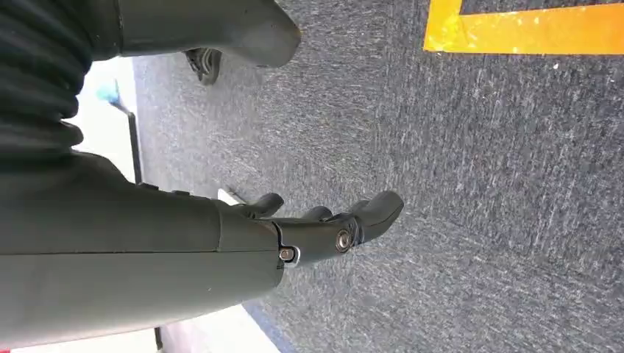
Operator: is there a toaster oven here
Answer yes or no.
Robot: no
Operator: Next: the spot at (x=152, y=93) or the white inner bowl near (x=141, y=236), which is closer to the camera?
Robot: There isn't a white inner bowl in this view.
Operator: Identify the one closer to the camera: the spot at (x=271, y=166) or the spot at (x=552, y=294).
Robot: the spot at (x=552, y=294)
